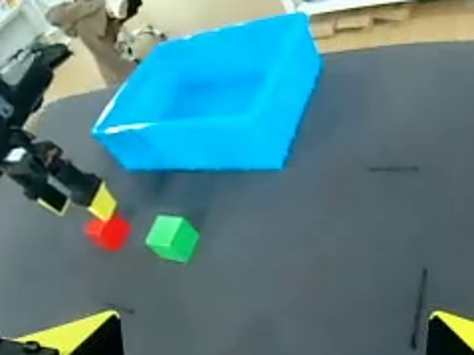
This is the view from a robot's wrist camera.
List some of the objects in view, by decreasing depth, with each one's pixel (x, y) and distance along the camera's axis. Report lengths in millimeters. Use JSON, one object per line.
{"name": "blue plastic bin", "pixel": [235, 98], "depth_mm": 502}
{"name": "red cube", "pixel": [112, 233], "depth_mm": 403}
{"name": "green cube", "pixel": [173, 238], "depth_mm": 350}

